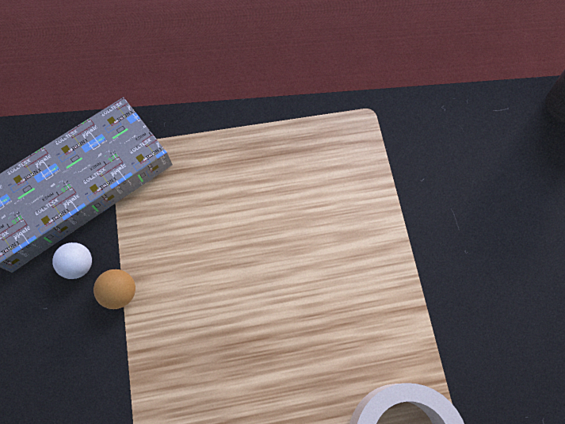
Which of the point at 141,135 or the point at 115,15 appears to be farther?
the point at 115,15

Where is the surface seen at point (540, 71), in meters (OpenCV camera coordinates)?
(0.590, -0.320, 1.169)

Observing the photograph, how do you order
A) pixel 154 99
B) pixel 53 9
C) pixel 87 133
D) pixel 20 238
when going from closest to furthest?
pixel 20 238
pixel 87 133
pixel 53 9
pixel 154 99

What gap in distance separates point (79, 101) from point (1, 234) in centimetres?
62.0

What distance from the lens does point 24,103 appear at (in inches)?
43.20

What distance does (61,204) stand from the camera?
57.2cm

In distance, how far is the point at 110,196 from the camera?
0.590 m

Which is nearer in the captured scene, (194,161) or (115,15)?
(194,161)

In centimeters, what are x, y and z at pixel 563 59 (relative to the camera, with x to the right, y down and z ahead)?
(62.0, -33.6, 113.1)

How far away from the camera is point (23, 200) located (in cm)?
57.3

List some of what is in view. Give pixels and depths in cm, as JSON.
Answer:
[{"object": "box", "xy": [66, 185], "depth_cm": 58.0}, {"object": "ball", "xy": [114, 288], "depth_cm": 53.6}]

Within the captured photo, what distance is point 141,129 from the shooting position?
60.4 cm

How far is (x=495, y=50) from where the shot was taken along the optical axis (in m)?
1.074

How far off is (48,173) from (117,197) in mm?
78

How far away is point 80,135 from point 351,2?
1.775 feet

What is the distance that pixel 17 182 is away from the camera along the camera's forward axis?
58.0cm

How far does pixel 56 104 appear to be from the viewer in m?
1.111

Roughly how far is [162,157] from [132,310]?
0.176 m
